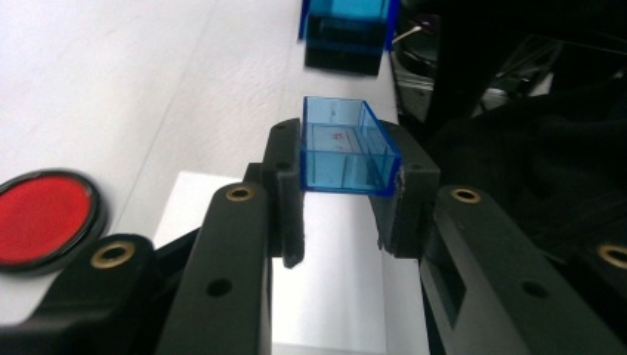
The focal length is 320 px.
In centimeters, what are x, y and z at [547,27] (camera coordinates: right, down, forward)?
(24.0, -15.2, 32.3)

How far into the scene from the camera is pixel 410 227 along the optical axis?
8.7 cm

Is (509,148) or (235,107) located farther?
(509,148)

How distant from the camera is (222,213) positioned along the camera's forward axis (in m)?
0.069

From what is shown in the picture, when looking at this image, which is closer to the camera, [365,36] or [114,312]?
[114,312]

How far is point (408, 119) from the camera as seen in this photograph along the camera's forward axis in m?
0.402

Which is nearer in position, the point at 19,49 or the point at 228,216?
the point at 228,216

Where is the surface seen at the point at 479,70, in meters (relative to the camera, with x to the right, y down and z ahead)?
(0.205, -0.130, 0.388)

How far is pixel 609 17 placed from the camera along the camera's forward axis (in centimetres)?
29.7

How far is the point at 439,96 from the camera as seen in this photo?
1.414 feet

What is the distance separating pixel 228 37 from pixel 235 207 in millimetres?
308

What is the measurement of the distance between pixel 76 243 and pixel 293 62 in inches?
9.35

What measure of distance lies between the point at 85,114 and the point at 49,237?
11.1cm

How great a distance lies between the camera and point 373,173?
0.090 meters

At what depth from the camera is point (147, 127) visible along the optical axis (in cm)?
25.0

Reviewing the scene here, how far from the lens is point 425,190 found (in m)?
0.084

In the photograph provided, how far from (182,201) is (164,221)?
17mm

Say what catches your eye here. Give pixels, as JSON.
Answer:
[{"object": "clear blue plastic cap", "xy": [345, 147]}]
